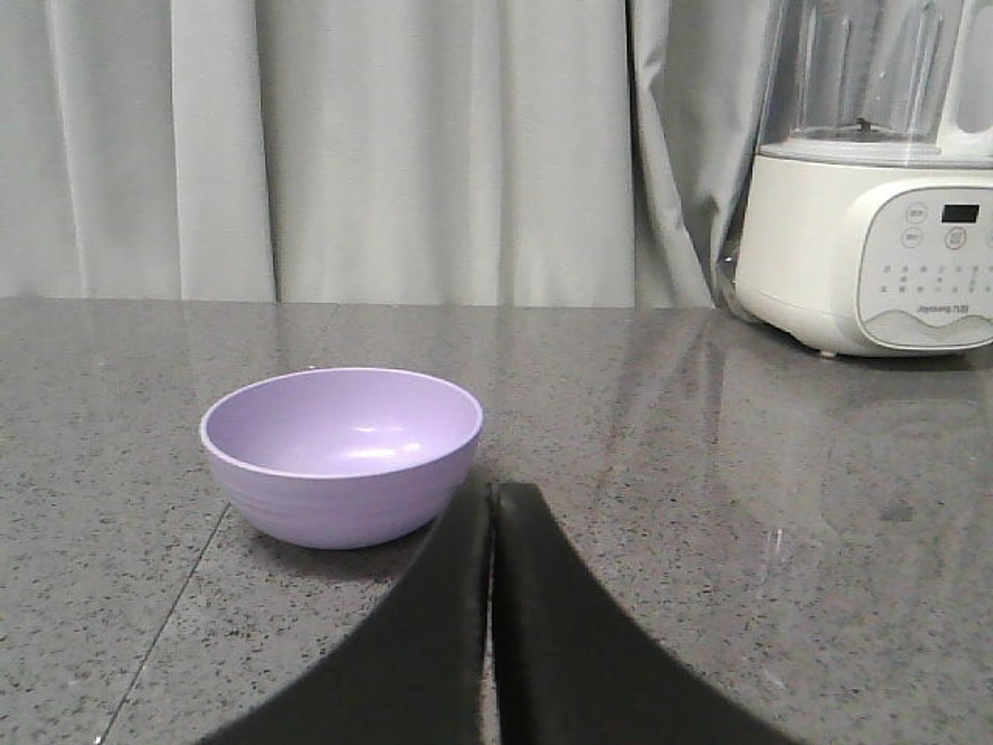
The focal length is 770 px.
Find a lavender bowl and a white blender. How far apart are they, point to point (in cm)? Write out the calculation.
Lavender bowl: pixel (343, 457), depth ≈ 42.8 cm
White blender: pixel (866, 247), depth ≈ 61.6 cm
Difference across the image ≈ 40.1 cm
Depth difference = 61.6 − 42.8 = 18.8 cm
Distance = √(difference across the image² + depth difference²) = √(40.1² + 18.8²) = 44.3 cm
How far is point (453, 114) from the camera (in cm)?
78.4
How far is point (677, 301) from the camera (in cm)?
85.3
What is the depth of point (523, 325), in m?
0.763
